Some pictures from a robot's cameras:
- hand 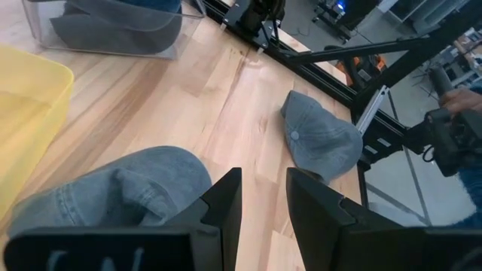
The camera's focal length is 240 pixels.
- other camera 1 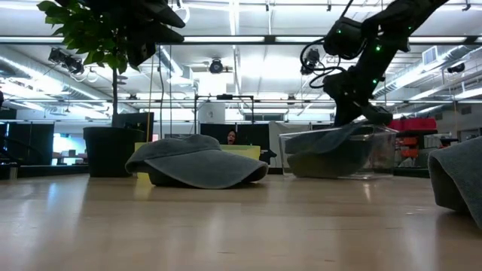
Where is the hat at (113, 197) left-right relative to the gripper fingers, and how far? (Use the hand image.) 13.6 centimeters to the left
